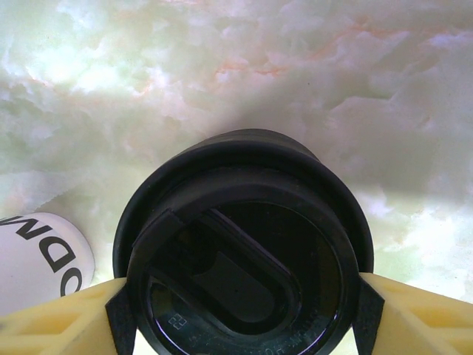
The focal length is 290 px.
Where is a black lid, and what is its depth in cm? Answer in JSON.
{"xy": [237, 239], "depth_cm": 8.0}
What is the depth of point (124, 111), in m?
0.153
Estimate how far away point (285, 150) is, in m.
0.088
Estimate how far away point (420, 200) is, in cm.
14.0
